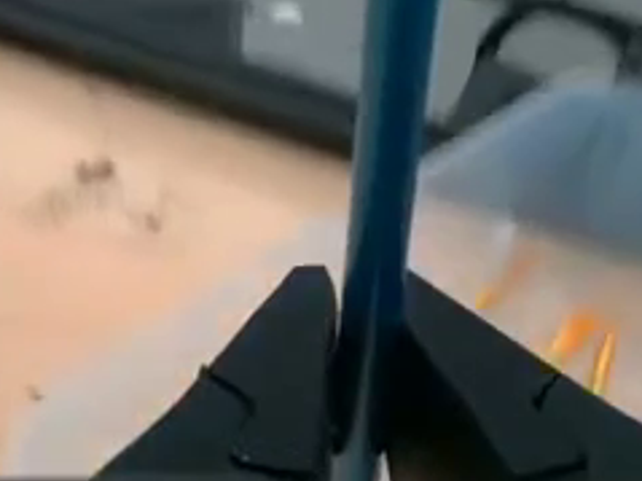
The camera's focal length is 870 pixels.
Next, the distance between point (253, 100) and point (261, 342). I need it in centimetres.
~24.3 cm.
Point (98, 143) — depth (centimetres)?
~31.6 cm.
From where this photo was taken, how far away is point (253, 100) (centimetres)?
~31.7 cm.
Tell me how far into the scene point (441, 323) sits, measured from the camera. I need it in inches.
~3.5 in.
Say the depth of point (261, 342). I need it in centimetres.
~8.3 cm.
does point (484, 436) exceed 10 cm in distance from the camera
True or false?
False.
